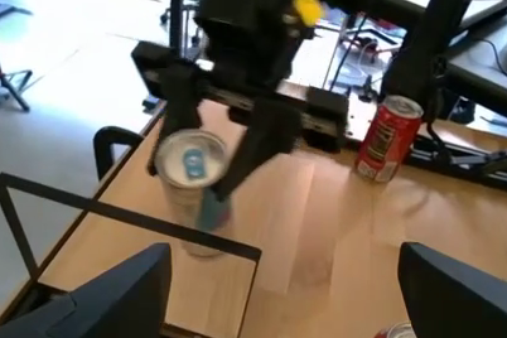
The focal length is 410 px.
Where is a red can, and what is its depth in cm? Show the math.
Location: (397, 119)
Endpoints: (371, 177), (407, 98)
Size in pixels = sqrt((407 - 371)**2 + (177 - 98)**2) = 87 px
Physical size ~ 12.6 cm
Distance = focal length * physical size / size in pixels = 410 * 12.6 / 87 = 59.4 cm
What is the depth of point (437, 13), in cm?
54.3
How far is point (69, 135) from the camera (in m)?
1.941
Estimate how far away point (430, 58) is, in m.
0.576
